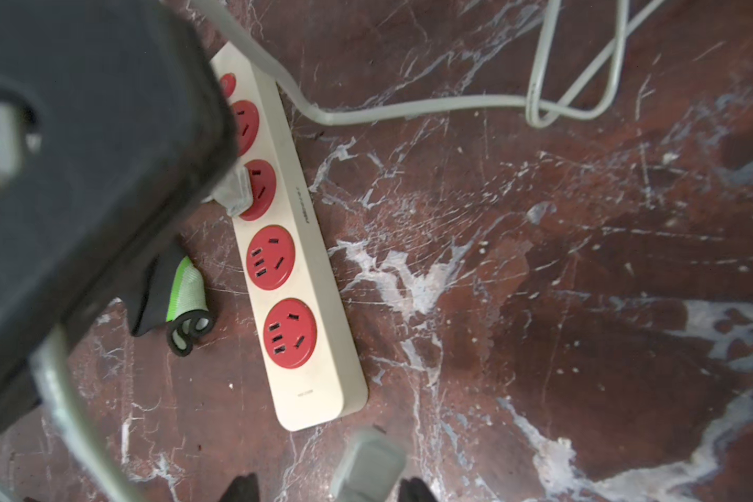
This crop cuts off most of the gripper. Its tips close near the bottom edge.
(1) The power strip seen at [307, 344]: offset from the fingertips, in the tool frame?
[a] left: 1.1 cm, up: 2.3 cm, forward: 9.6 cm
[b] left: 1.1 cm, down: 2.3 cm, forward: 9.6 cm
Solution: [b] left: 1.1 cm, down: 2.3 cm, forward: 9.6 cm
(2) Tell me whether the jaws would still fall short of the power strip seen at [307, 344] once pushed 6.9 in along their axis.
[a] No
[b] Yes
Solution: [a] No
